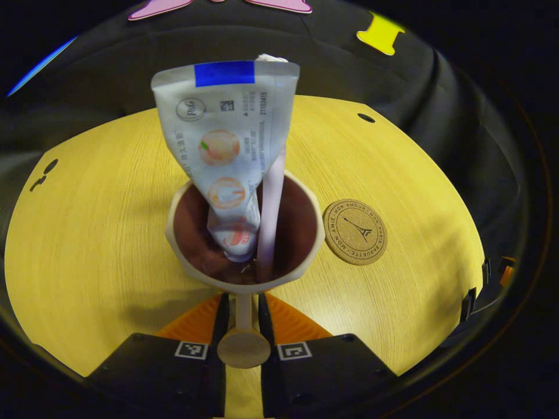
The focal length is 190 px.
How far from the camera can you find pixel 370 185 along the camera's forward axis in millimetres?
263

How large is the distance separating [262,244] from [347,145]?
293mm

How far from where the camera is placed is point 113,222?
155 millimetres

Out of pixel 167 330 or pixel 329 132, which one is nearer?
pixel 167 330

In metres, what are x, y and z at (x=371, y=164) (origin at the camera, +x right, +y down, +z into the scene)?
(0.168, -0.090, 0.296)

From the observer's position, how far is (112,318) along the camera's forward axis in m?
0.098

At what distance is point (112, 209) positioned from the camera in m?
0.163

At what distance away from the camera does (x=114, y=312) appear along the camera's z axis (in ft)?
0.337

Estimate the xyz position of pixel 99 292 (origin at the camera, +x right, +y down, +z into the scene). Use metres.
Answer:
(-0.185, 0.103, 0.107)

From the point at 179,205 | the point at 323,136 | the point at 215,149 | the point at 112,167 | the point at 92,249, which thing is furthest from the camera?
the point at 323,136

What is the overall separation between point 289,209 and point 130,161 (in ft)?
0.859

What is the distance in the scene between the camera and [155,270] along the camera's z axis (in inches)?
5.61

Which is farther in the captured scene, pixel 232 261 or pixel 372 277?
pixel 372 277

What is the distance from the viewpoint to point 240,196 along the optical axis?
0.260 feet

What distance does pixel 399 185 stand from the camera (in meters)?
0.282

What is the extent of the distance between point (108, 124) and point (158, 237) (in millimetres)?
404

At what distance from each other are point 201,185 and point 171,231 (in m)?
0.030

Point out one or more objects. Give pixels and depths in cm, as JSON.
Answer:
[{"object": "cup", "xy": [245, 273], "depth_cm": 14.1}, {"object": "cork coaster", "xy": [354, 231], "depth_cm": 21.0}, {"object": "toothpaste tube", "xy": [227, 145], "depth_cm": 6.0}]
